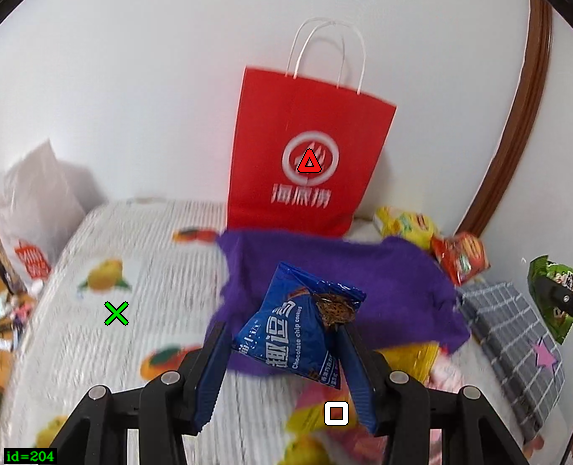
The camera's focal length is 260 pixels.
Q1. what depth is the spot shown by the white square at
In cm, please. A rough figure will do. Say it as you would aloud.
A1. eighteen centimetres

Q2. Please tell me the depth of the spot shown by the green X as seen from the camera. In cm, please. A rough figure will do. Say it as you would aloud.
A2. twenty-six centimetres

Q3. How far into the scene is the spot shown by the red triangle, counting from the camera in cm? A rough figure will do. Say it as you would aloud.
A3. thirty-seven centimetres

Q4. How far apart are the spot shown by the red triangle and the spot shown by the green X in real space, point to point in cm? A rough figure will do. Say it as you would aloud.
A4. thirty-four centimetres

